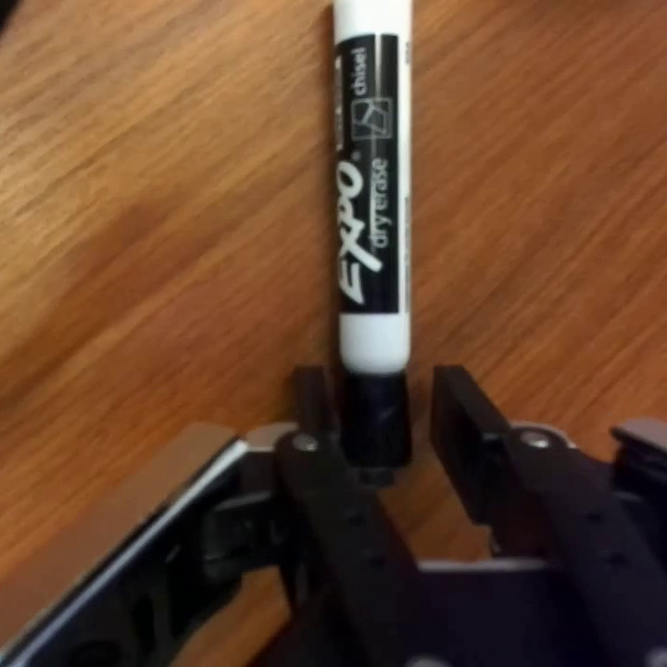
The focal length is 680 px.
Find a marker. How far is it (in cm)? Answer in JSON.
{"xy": [372, 184], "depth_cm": 15.7}
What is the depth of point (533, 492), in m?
0.104
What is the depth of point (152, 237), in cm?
16.3
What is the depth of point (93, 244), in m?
0.161
